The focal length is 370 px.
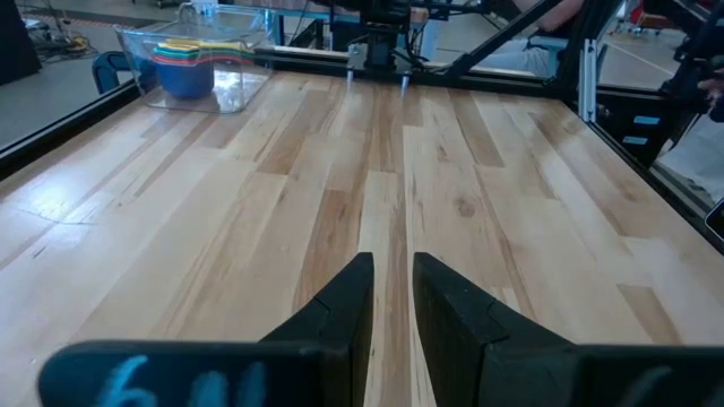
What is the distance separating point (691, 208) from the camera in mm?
422

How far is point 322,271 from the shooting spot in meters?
0.30

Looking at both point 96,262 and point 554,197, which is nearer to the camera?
point 96,262

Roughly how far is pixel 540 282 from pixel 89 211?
0.41m

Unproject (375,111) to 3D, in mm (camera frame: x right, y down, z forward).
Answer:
(17, -154, 593)

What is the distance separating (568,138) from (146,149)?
23.51 inches

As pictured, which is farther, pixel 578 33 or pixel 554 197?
pixel 578 33

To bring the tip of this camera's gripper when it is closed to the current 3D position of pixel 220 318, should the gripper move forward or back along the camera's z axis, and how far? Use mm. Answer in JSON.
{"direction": "forward", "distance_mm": 149}

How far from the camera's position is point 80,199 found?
0.35m

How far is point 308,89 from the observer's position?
0.65 metres

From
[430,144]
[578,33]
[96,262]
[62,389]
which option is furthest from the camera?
[578,33]

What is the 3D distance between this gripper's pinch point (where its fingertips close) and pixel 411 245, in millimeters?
231

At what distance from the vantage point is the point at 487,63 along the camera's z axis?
795 mm

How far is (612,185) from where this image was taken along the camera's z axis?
1.496 feet

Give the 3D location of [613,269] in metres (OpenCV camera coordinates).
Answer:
(0.228, 0.058, 0.332)

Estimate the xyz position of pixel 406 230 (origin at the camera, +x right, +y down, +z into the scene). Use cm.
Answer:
(4.1, 2.3, 35.5)

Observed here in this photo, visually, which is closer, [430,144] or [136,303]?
[136,303]

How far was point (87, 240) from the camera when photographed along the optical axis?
1.016 feet

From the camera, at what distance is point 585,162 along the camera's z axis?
0.50 metres

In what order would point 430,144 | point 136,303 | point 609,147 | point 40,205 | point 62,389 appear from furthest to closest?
point 609,147, point 430,144, point 40,205, point 136,303, point 62,389

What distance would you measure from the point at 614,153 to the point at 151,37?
0.67 m

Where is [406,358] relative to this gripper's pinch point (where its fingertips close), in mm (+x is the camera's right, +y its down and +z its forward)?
(18, 83, 135)

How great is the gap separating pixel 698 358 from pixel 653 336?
315 millimetres

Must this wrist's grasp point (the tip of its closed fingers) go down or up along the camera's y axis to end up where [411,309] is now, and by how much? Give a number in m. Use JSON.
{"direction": "down", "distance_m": 0.059}

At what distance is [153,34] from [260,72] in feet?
0.78

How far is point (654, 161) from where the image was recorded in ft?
2.52

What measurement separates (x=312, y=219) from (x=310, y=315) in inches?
11.48
